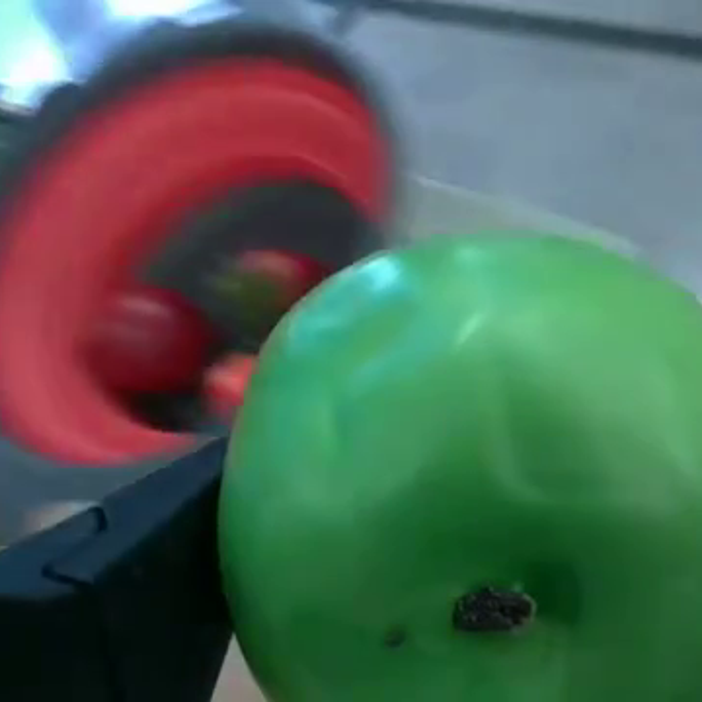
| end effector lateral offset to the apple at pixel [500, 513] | left 0.4 cm |
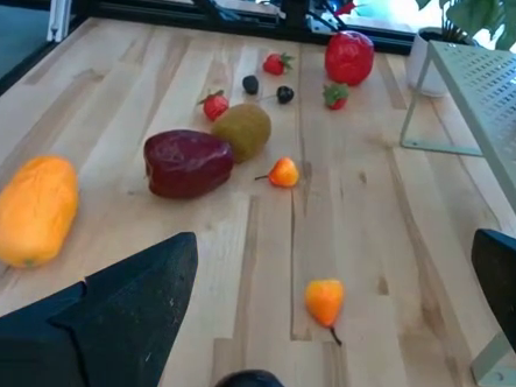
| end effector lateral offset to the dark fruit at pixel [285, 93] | left 4.3 cm |
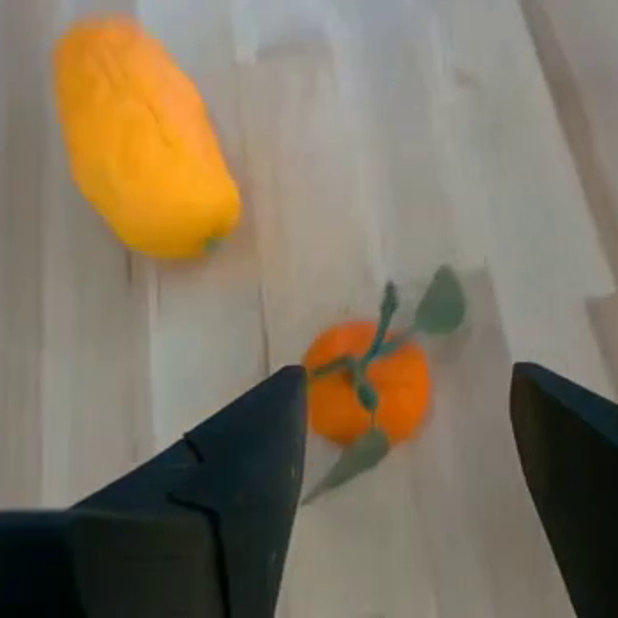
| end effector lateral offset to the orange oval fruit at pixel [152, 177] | left 8.6 cm |
